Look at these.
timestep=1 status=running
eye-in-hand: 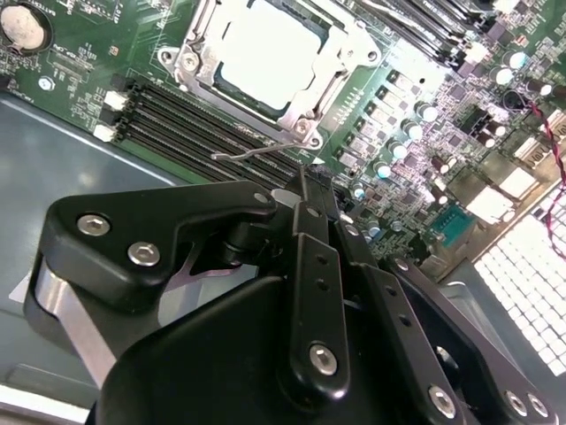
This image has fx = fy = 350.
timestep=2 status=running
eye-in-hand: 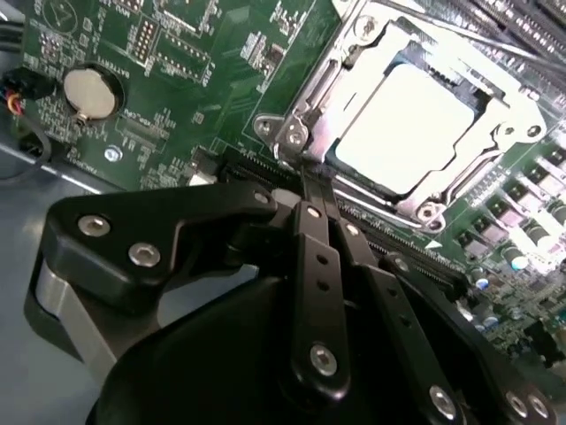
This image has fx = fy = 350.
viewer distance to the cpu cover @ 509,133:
0.137 m.
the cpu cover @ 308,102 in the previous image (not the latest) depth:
0.191 m.
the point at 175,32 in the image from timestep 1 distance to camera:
0.179 m.
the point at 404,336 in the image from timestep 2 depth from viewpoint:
0.078 m.
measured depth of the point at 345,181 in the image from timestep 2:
0.152 m.
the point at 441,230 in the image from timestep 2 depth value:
0.171 m.
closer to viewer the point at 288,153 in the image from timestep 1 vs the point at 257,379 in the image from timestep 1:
The point at 257,379 in the image from timestep 1.
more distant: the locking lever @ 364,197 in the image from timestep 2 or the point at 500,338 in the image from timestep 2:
The point at 500,338 in the image from timestep 2.
